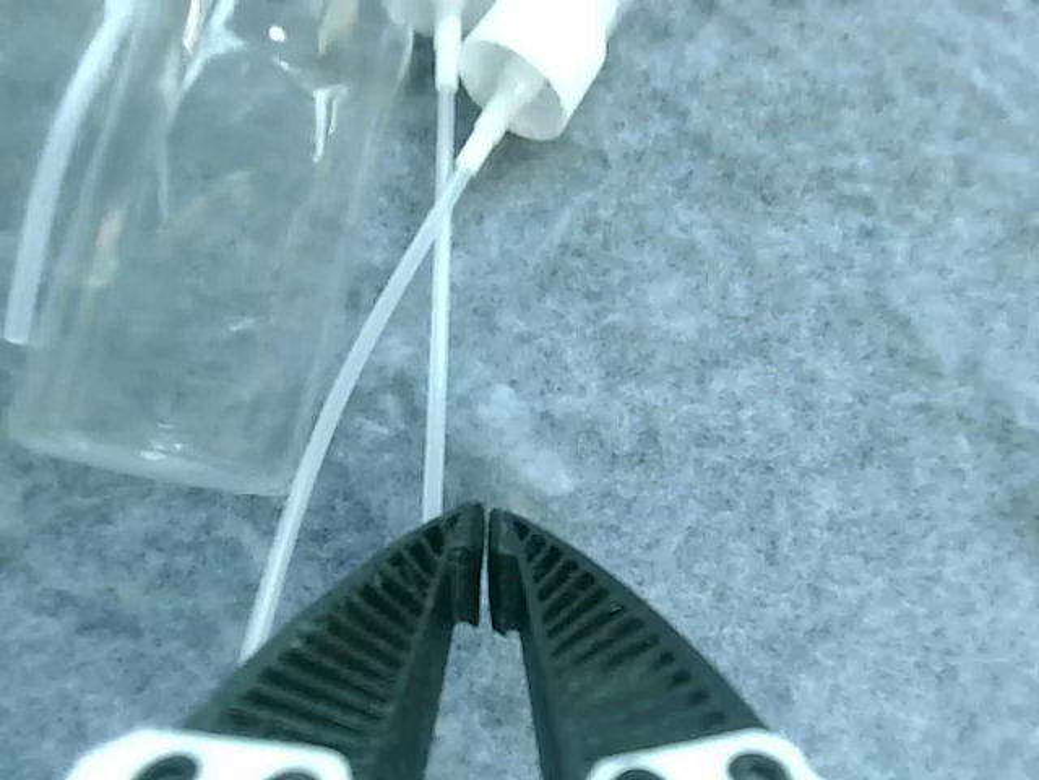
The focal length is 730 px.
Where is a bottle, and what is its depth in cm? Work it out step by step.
Location: (185, 342)
Endpoints: (80, 190), (351, 264)
Size in the image = sqrt((351 - 80)**2 + (264 - 190)**2) = 281 px
Actual size ~ 5.5 cm
Distance = focal length * actual size / size in the image = 730 * 5.5 / 281 = 14.3 cm
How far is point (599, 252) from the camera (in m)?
0.143
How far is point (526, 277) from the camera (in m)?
0.141
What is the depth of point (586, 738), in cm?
7.6
